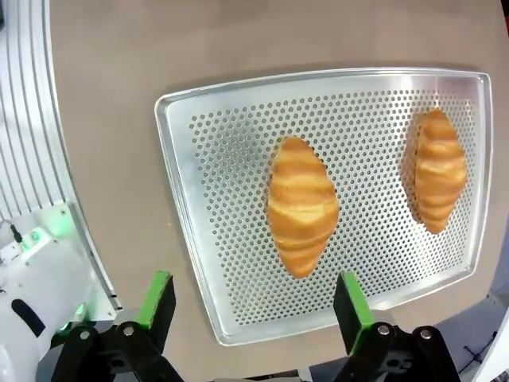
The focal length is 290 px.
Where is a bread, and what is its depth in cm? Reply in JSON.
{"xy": [303, 214], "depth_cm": 25.1}
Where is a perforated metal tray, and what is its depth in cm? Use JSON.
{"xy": [221, 131], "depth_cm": 27.0}
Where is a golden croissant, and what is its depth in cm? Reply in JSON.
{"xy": [441, 165], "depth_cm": 25.9}
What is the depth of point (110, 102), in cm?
25.1
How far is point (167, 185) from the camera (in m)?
0.283
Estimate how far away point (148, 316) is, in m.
0.102
